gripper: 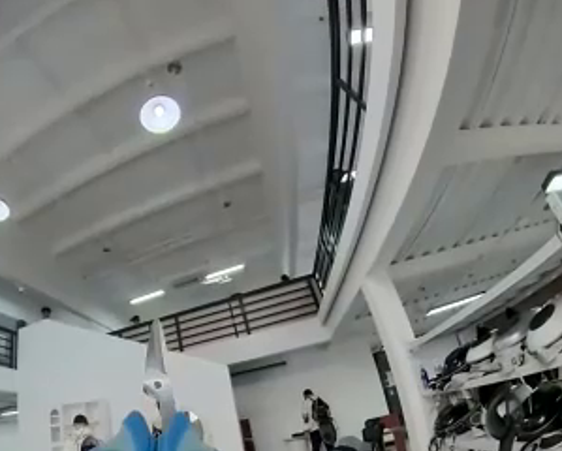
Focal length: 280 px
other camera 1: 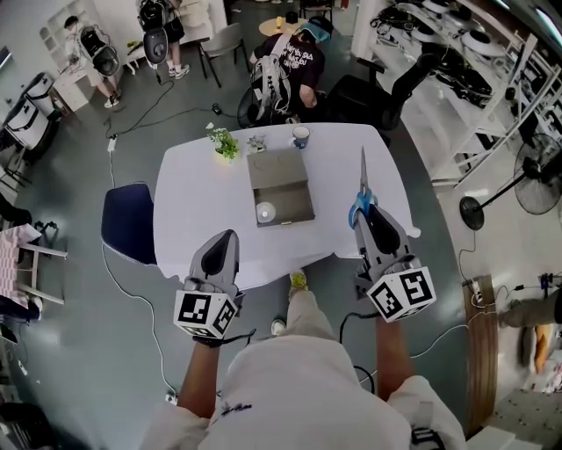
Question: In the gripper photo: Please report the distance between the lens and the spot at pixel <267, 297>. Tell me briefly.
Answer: Approximately 5.57 m.

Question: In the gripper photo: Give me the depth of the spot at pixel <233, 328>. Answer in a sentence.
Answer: I'd say 5.18 m.

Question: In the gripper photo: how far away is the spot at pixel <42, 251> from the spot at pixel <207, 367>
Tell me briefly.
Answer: roughly 5.28 m

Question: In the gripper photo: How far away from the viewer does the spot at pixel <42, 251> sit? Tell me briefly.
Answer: 5.25 m, roughly.

